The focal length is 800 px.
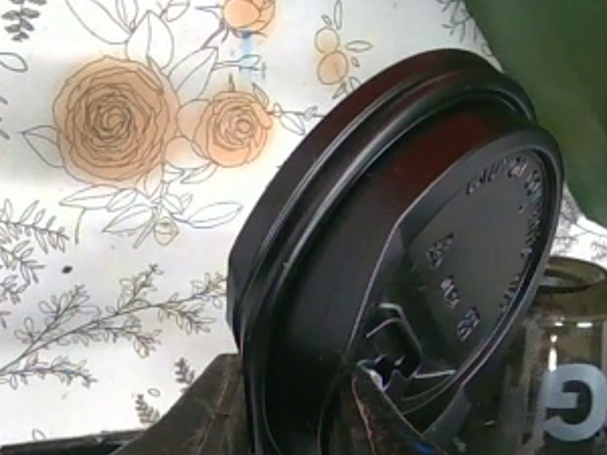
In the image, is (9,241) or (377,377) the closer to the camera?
(377,377)

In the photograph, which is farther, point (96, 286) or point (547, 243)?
point (96, 286)

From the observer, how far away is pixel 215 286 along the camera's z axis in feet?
0.946

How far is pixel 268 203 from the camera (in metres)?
0.128

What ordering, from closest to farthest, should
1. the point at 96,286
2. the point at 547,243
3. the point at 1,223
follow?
the point at 547,243
the point at 1,223
the point at 96,286

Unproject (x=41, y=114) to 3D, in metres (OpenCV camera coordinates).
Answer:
(-0.078, -0.034, 0.239)

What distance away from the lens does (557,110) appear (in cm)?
31.6

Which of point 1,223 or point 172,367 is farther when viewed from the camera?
point 172,367

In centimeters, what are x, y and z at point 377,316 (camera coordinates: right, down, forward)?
(1.3, 1.5, 13.7)

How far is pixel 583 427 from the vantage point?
12.09 inches

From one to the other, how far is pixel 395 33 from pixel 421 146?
174 mm

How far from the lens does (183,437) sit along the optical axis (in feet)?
0.328

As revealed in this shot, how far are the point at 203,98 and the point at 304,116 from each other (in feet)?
0.130

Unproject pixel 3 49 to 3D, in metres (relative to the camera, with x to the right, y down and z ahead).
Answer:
(-0.085, -0.050, 0.228)

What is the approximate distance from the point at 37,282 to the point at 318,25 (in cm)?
12.7

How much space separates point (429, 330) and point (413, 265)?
21 millimetres

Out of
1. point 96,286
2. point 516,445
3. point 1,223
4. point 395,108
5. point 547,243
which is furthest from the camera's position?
point 516,445

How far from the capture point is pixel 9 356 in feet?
0.843

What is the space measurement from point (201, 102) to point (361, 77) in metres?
0.063

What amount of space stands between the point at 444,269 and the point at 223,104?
0.143 metres

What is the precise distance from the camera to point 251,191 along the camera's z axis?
284 millimetres

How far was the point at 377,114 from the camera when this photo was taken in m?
0.128

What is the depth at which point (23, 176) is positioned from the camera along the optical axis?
0.242 m
